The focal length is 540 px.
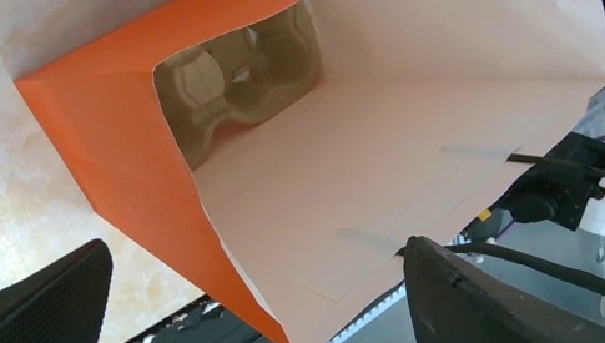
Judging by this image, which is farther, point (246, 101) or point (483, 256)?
point (483, 256)

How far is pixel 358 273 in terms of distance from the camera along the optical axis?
219mm

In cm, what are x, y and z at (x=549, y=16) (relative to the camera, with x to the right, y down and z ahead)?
(12.2, -7.7, 28.0)

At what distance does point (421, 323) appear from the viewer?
0.447ft

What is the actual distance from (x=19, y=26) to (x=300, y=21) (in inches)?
8.29

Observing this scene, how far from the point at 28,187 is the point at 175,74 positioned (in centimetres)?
13.3

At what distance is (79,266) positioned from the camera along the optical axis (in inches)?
4.65

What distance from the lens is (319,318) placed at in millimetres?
199

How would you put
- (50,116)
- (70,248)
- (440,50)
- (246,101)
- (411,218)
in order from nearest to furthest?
1. (411,218)
2. (50,116)
3. (440,50)
4. (70,248)
5. (246,101)

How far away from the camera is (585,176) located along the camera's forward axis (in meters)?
0.515

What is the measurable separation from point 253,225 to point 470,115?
0.132m

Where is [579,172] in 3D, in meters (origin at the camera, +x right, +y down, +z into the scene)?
(0.253, 0.001, 0.516)

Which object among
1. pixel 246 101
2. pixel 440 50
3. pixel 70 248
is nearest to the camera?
pixel 440 50

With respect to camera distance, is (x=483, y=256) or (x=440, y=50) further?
(x=483, y=256)

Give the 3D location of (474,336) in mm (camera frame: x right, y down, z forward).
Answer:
(32, 31, 104)

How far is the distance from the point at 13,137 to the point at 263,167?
0.574 feet

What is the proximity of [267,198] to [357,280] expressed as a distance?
0.353 feet

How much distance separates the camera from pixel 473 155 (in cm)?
26.8

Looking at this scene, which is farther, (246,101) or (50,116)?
(246,101)

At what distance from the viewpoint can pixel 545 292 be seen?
2.586 ft

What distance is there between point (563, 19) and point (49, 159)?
33.0cm

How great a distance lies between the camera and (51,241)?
38.1cm

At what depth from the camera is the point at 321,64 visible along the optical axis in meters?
0.448
